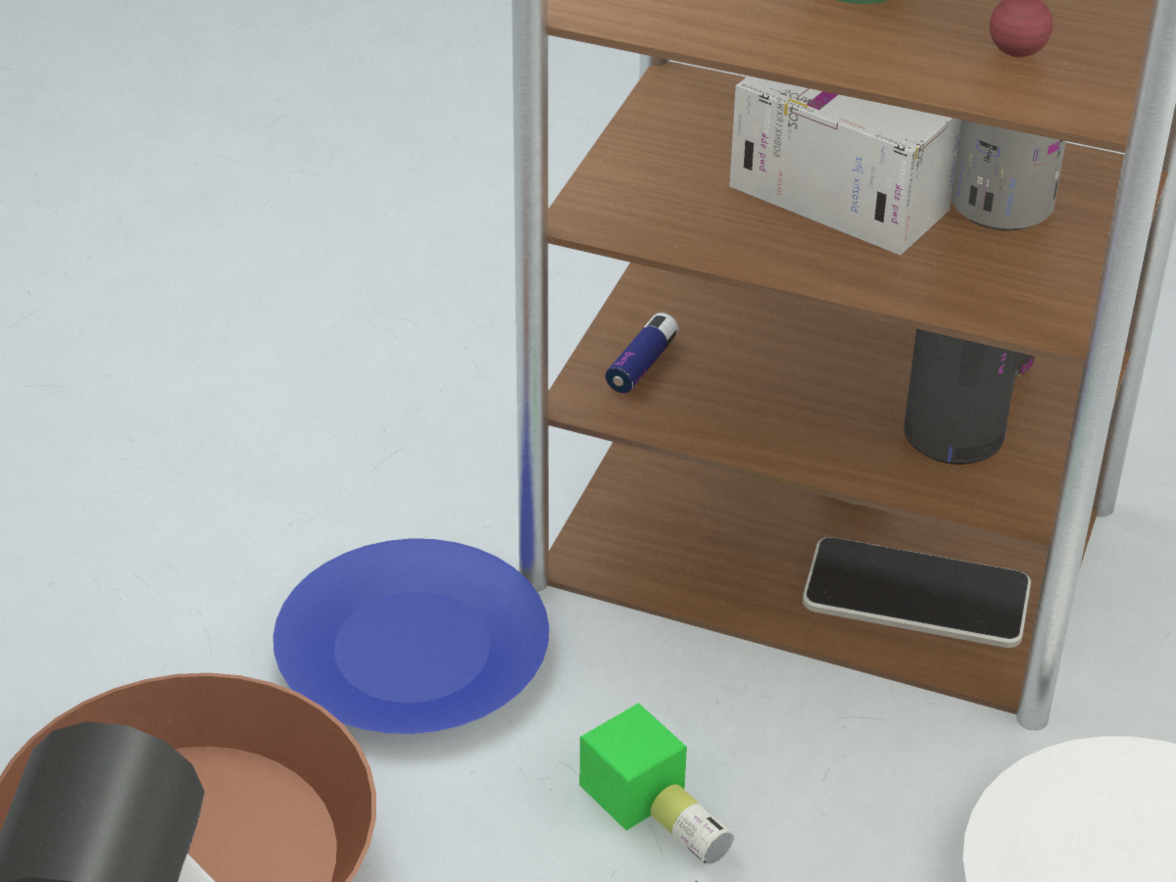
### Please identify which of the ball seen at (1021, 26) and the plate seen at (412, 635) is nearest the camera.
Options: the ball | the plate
the ball

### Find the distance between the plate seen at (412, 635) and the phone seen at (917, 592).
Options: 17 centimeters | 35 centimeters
35 centimeters

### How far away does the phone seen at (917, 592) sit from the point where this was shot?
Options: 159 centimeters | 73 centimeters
159 centimeters

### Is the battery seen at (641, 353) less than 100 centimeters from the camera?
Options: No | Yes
No

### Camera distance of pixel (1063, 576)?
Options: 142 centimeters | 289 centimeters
142 centimeters

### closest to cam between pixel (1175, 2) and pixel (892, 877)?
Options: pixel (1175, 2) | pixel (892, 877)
pixel (1175, 2)

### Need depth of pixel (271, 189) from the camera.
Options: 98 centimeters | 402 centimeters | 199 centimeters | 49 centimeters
199 centimeters

